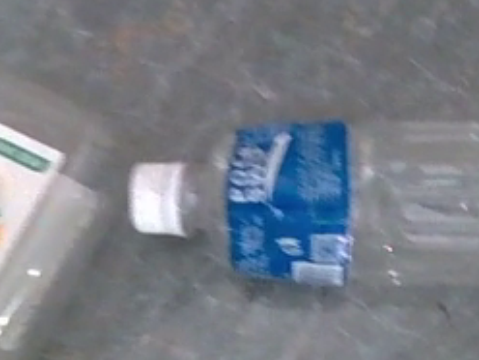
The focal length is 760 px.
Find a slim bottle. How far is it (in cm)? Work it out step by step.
Pixel: (329, 204)
Endpoints: (336, 122), (336, 285)
Size in the image = 285 - 122 = 163 px
True size ≈ 6.4 cm
Depth = focal length × true size / size in the image = 760 × 6.4 / 163 = 29.8 cm
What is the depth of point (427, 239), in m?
0.285
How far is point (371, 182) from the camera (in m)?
0.289
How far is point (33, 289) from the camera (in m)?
0.309
